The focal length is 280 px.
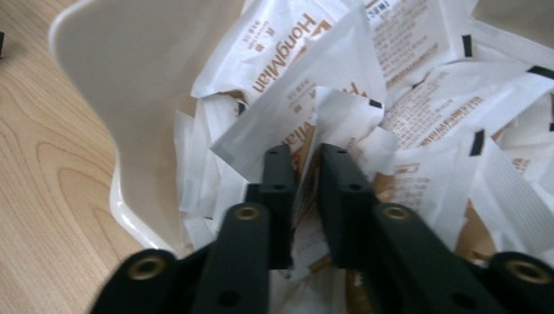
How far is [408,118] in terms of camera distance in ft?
0.35

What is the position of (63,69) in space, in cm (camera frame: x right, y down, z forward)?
(-5.5, -2.3, 7.3)

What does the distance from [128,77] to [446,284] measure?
99 millimetres

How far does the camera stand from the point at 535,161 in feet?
0.29

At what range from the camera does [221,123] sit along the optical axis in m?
0.11

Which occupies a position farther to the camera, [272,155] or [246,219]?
[272,155]

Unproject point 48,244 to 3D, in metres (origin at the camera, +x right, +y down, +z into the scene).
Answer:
(-0.121, 0.046, 0.151)

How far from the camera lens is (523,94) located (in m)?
0.09

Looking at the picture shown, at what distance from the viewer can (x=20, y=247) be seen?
0.15m

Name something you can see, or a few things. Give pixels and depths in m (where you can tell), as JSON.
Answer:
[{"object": "box", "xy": [124, 84], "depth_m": 0.090}, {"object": "white packet", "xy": [339, 123]}]

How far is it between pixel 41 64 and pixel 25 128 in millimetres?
61

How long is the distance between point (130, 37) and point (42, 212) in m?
0.13

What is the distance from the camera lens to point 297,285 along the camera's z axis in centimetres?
8.3

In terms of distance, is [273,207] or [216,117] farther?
[216,117]

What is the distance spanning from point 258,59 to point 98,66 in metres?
0.05

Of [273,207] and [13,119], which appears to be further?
[13,119]

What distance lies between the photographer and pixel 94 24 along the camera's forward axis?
74 mm

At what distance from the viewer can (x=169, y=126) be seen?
112mm
